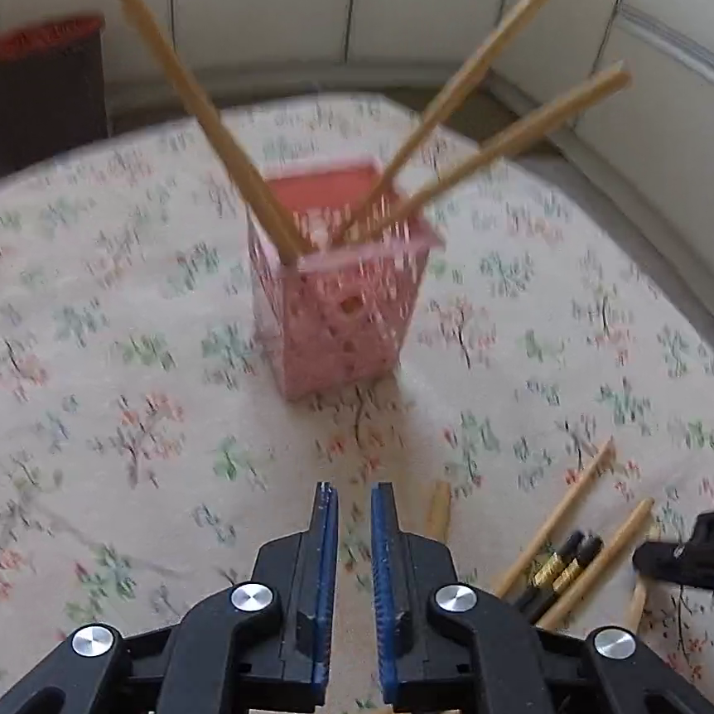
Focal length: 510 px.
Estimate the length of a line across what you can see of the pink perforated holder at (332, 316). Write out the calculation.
Real size ≈ 11.6 cm
Edges: (335, 165), (358, 380)
Apparent size = √((358 - 335)² + (380 - 165)²) = 216 px
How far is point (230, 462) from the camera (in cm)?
25.0
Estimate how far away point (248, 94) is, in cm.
105.0
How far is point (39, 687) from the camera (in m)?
0.046
